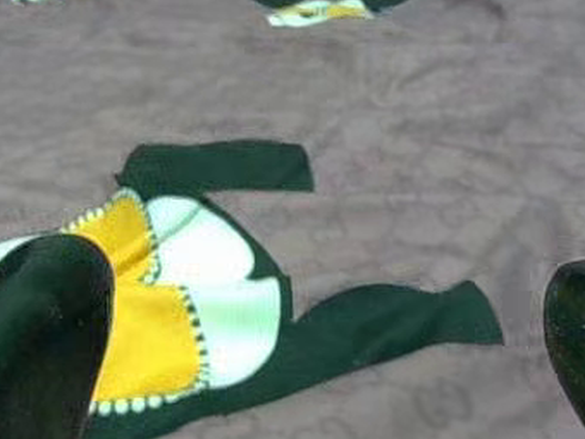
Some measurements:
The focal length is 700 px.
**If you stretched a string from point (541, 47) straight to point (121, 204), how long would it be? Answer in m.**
0.303 m

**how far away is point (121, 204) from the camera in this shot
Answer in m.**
0.346 m

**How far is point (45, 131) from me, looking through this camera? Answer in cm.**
44.2 cm

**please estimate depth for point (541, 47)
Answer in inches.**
18.7 in

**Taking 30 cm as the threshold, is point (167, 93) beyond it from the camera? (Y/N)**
Y

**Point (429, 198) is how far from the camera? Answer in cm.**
31.8 cm

